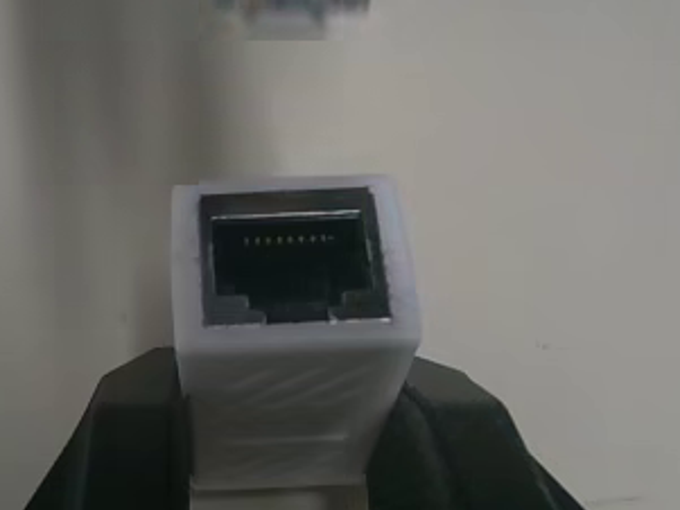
[request] How far is the small white coupler at (x=290, y=319) from me, looking through this camera?
[reply] 0.078 m
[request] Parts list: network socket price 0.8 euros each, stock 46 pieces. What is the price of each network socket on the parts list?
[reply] 0.8 euros
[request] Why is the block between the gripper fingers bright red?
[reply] The block between the gripper fingers is white, not red.
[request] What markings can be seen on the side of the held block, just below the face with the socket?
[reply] It has faint diagonal streaks across it.
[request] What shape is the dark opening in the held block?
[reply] It is roughly rectangular, with a stepped notch along its lower edge.
